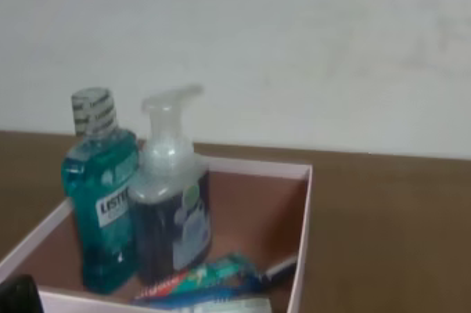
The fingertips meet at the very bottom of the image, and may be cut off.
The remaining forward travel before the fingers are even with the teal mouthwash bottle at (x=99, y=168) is 0.23 meters.
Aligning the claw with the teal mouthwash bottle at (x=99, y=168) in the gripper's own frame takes 0.12 meters left and 0.10 meters down.
